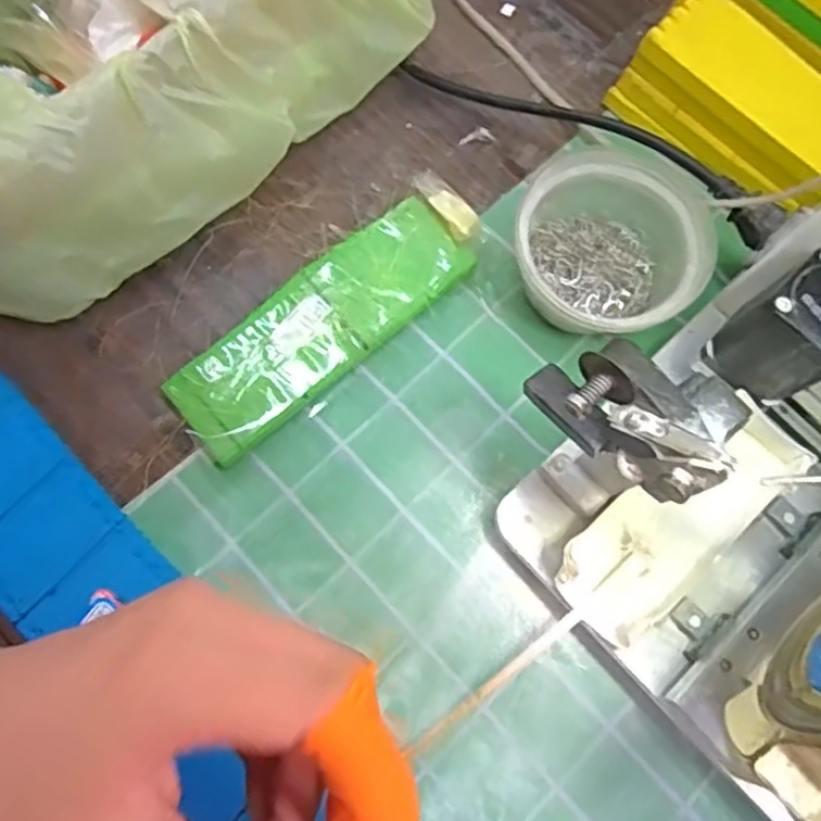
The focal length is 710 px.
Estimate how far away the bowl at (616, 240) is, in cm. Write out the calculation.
Edges: (514, 240), (717, 240)
Physical span ≈ 11.0 cm
Apparent span = 717 - 514 = 203 px
Depth = focal length * physical span / apparent span = 710 * 11.0 / 203 = 38.5 cm
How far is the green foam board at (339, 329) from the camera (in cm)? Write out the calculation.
Edges: (189, 432), (466, 204)
Physical span ≈ 19.4 cm
Apparent span = sqrt((466 - 189)^2 + (432 - 204)^2) = 359 px
Depth = focal length * physical span / apparent span = 710 * 19.4 / 359 = 38.4 cm
